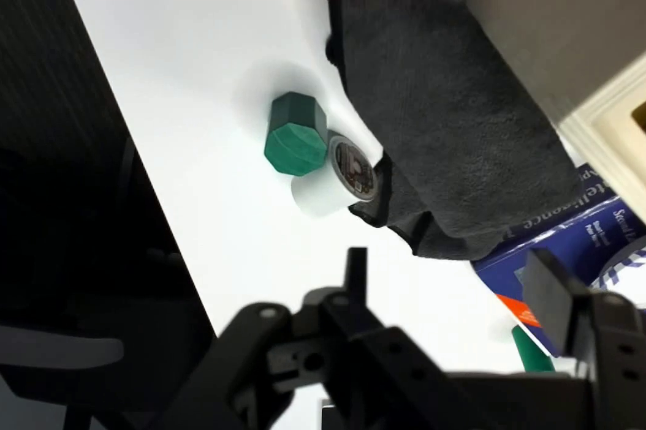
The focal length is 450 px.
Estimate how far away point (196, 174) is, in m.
0.339
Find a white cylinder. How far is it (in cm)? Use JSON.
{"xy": [336, 185], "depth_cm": 29.8}
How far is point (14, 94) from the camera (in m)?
1.078
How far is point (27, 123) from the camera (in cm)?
112.7
